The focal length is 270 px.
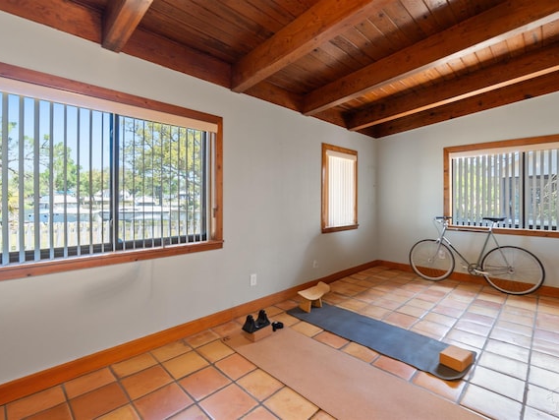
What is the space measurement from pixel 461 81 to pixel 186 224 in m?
3.47

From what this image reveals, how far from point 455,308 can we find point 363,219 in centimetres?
195

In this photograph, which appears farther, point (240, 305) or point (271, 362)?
point (240, 305)

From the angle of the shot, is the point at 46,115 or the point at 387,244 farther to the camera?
the point at 387,244

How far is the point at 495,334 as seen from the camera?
243 centimetres

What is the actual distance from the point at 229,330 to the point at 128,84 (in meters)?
2.26

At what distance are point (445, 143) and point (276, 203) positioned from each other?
9.64ft

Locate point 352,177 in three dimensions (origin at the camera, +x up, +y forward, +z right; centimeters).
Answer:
(53, 442, 119)

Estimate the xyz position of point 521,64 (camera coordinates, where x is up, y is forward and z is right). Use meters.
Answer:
(1.51, 2.76, 2.51)

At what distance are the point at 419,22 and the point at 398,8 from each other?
0.29 metres

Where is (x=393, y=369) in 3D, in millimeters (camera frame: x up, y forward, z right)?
(-1165, 1971, 836)

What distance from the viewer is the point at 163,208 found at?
2.38 meters

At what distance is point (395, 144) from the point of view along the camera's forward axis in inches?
185

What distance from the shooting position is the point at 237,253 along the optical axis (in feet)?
9.34

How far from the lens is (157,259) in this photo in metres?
2.31

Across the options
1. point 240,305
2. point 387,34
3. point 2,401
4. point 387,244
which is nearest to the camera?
point 2,401

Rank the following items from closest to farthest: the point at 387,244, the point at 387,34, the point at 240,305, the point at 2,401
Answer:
the point at 2,401
the point at 387,34
the point at 240,305
the point at 387,244

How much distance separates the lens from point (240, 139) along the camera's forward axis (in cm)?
285

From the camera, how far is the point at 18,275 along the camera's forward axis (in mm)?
1738

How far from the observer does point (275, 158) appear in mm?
3190

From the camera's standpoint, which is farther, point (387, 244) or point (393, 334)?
point (387, 244)

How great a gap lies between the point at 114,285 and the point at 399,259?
13.9ft

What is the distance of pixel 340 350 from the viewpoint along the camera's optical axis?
2.23 metres
